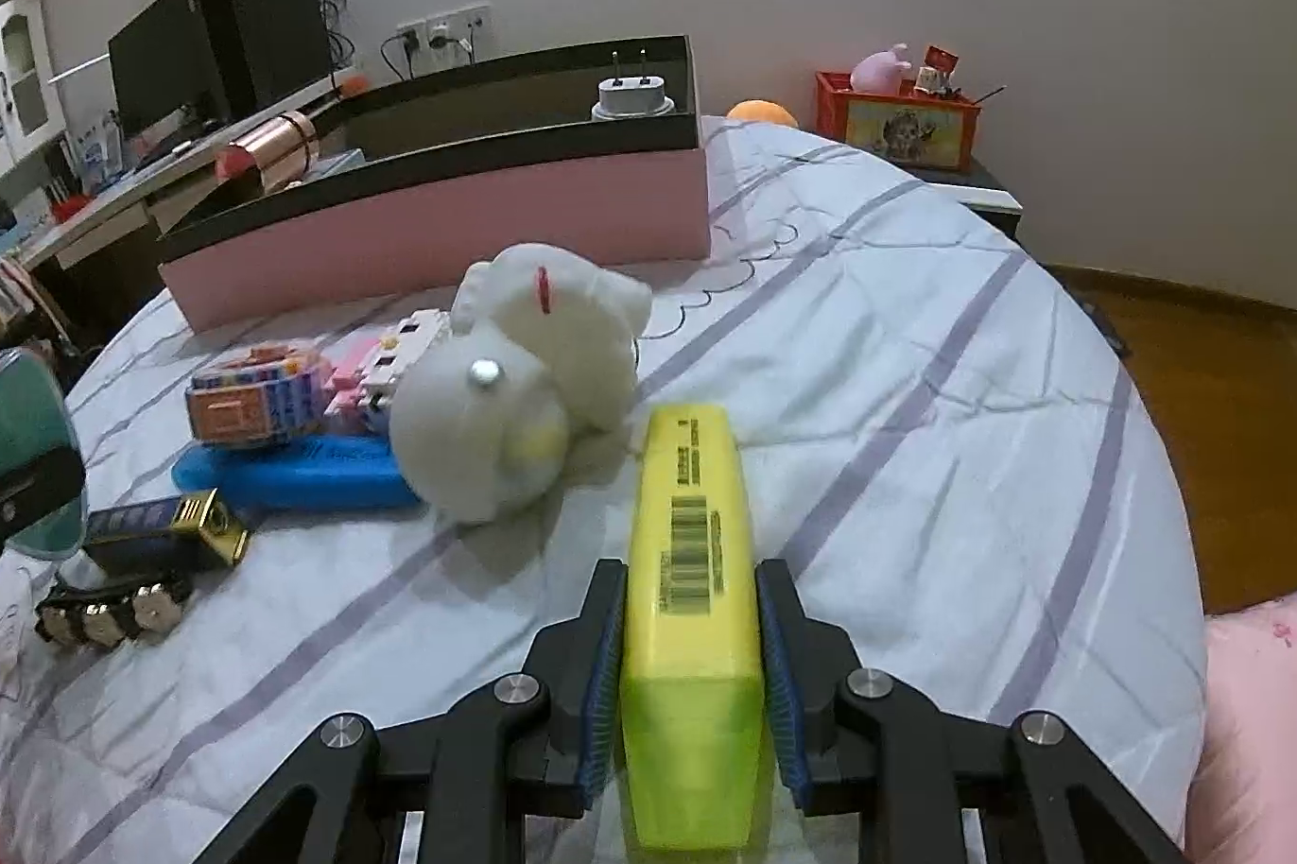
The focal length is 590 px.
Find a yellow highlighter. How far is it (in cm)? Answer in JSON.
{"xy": [690, 679], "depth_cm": 8.7}
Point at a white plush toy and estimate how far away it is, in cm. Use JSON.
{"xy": [533, 363], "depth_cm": 11.9}
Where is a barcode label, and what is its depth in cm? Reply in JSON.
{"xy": [685, 563], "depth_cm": 10.6}
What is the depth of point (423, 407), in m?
0.12
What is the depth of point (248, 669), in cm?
10.5
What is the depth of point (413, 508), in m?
0.14
